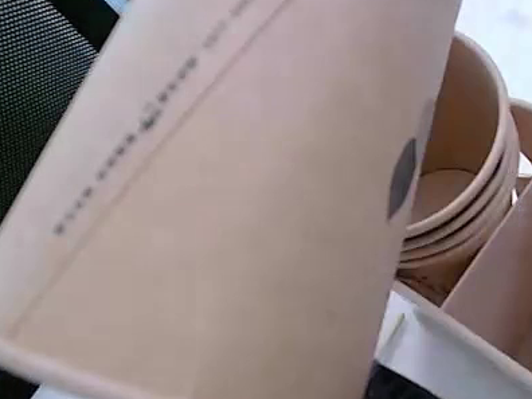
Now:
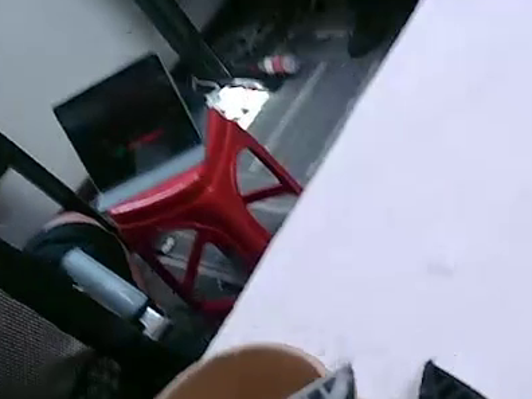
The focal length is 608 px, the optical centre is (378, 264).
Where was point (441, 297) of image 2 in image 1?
[529, 63]
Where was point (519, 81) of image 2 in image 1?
out of view
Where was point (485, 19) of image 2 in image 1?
out of view
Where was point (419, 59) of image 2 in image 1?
out of view
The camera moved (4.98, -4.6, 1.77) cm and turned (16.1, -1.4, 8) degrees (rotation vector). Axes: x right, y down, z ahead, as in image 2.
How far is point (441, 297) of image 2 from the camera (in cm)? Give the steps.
Same point in image 1: (529, 63)
Lens distortion: small
Corrected for the turn = (529, 63) rotated by (-16.1, 1.4, -8) degrees = (520, 221)
Disparity in x = 520 - 441 = 79 px
Pixels from centre = 520 - 378 = 142 px
Depth = (focal length * move right - pixels from centre * move ahead) / disparity = (608 * 4.98 - 142 * 1.77) / 79 = (3027.84 - 251.34) / 79 = 2776.5 / 79 = 35.1 cm
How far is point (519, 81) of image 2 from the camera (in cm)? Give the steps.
Same point in image 1: out of view, so can't triangulate
Depth by eye ~ 40.7 cm
